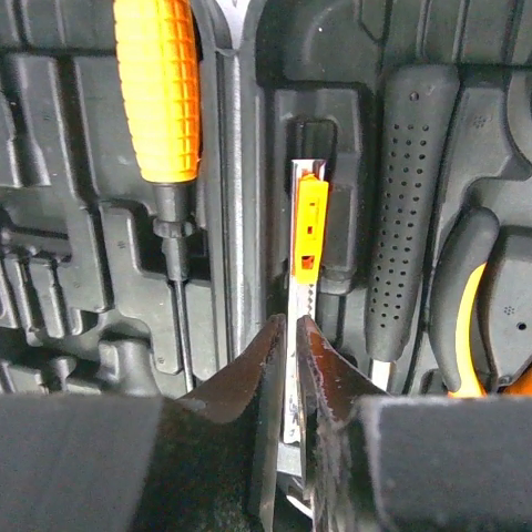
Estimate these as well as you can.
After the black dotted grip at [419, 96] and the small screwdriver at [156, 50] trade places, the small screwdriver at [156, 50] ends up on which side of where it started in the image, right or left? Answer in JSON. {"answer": "right"}
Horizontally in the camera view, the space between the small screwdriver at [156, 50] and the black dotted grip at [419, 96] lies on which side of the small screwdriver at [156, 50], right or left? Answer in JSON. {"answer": "right"}
